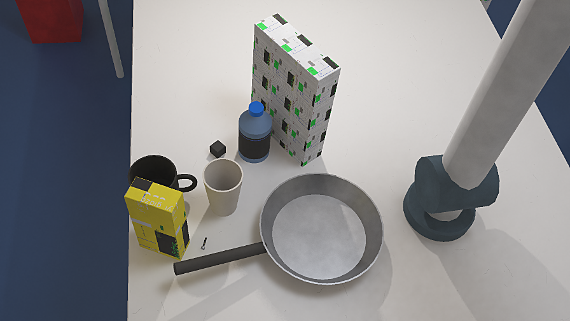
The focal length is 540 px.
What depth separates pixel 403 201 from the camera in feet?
3.65

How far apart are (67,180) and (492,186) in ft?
4.57

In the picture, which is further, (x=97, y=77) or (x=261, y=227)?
(x=97, y=77)

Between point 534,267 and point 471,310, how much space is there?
0.17 meters

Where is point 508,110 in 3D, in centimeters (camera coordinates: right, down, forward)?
(33.4, -7.5, 80.0)

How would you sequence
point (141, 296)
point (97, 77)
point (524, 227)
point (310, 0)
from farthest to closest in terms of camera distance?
point (97, 77) > point (310, 0) > point (524, 227) > point (141, 296)

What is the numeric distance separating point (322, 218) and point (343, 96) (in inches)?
13.45

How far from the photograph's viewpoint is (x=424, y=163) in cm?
100.6

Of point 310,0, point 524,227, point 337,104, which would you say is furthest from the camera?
point 310,0

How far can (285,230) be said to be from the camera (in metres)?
1.05

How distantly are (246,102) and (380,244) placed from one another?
45.9cm

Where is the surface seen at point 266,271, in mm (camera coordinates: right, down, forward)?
(-34, 209, 1007)

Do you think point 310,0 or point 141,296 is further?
point 310,0

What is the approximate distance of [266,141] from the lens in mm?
1100

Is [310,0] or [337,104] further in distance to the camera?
[310,0]

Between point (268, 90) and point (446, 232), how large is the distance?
0.45 metres

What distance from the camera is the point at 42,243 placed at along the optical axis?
65.96 inches

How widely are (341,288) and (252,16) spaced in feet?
2.53

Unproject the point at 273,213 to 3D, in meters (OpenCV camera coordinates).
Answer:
(-0.022, 0.104, 1.064)

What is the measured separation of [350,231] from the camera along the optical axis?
1.07 metres

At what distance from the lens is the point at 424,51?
4.562 feet

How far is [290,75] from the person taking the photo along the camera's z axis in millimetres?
996

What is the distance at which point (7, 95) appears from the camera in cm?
199.8
